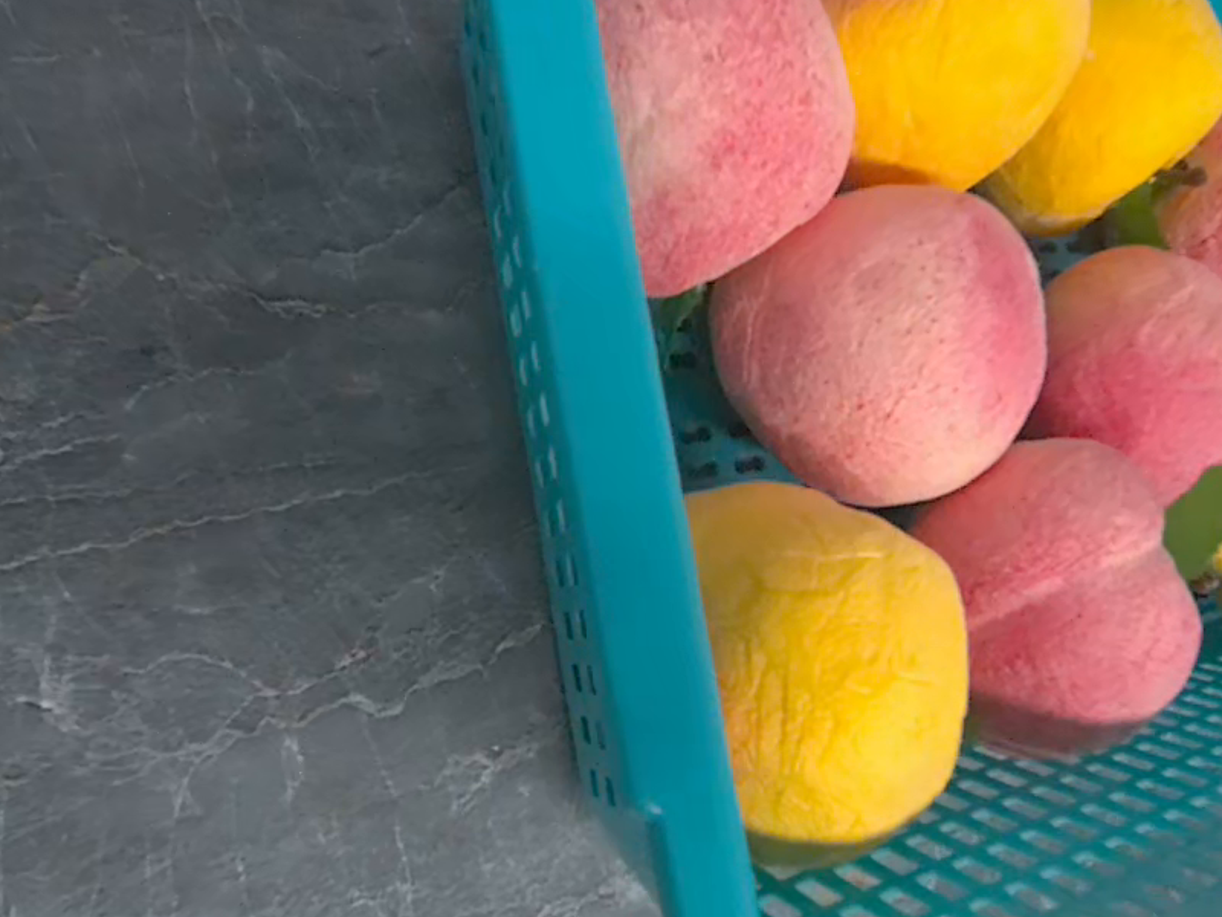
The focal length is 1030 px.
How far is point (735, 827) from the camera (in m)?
0.137
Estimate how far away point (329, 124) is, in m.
0.234
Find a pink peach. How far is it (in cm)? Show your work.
Position in the image: (874, 324)
Endpoints: (759, 439), (1030, 251)
Span in pixels = sqrt((1030 - 759)**2 + (439 - 251)**2) = 330 px
Real span ~ 7.3 cm
Distance from the camera = focal length * real span / span in pixels = 1030 * 7.3 / 330 = 22.8 cm
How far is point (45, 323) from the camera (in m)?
0.201
